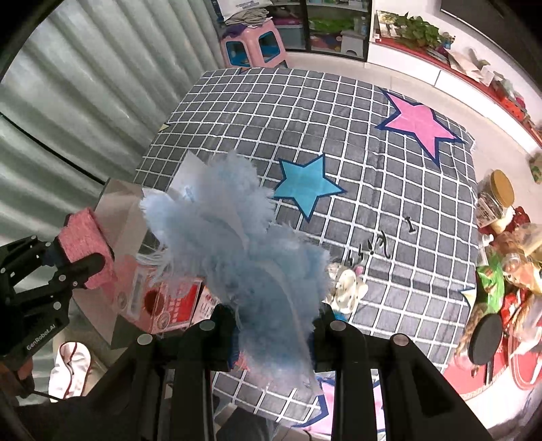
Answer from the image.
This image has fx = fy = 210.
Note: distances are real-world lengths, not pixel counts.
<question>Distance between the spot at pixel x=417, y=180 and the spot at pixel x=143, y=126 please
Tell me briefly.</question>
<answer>Just about 1154 mm.</answer>
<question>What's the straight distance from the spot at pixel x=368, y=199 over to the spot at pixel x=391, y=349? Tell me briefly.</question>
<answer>Best guess: 308 mm.</answer>
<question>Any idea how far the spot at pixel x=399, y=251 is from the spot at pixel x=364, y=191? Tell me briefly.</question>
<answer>Close to 119 mm.</answer>
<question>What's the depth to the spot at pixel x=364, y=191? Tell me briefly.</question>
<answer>Depth: 332 mm.</answer>
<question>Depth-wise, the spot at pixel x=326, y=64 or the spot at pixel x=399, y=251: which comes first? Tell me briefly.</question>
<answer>The spot at pixel x=399, y=251, I think.</answer>
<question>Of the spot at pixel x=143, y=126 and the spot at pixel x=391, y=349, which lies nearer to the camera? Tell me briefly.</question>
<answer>the spot at pixel x=391, y=349</answer>
